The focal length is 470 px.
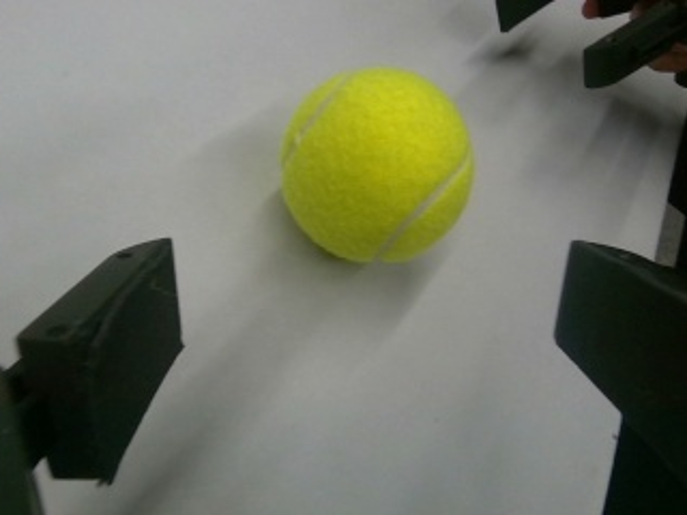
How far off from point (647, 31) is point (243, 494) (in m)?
0.248

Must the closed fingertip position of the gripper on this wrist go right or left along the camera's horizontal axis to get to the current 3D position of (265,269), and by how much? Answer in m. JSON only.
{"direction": "left", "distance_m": 0.033}

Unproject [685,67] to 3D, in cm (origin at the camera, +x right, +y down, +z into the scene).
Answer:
(19.5, -10.8, 27.4)

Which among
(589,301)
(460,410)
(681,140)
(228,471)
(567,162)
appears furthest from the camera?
(681,140)

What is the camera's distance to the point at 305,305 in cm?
16.6

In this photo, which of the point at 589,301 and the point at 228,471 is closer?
the point at 589,301

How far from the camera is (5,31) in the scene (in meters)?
0.174

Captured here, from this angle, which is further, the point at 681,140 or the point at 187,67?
the point at 681,140

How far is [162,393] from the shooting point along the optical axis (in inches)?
5.32

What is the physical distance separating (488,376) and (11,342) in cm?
16.0

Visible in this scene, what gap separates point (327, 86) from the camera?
0.148 meters

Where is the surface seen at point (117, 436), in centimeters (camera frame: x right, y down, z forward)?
(-3.6, 2.8, 7.1)

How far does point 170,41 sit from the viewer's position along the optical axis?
8.01 inches

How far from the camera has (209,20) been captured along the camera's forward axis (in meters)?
0.219

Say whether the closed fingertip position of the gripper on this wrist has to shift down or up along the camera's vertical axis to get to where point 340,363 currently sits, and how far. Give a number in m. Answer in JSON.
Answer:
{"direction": "down", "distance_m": 0.030}

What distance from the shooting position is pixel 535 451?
172 mm

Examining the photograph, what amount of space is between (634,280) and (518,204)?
0.160m

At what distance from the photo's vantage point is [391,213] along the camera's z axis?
0.139 m

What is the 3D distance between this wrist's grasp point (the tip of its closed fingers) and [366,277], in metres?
0.069

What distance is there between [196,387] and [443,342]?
0.093m

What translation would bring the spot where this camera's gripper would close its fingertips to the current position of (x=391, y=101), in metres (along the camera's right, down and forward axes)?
(0.010, -0.052, 0.023)

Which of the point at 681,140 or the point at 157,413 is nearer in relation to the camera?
the point at 157,413

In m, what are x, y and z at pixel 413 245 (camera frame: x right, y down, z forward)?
(0.022, -0.004, 0.152)

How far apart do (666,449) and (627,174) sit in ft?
0.830

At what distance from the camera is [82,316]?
66 millimetres

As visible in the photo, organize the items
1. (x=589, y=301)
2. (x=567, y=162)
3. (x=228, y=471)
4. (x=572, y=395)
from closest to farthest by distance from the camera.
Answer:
(x=589, y=301)
(x=228, y=471)
(x=572, y=395)
(x=567, y=162)
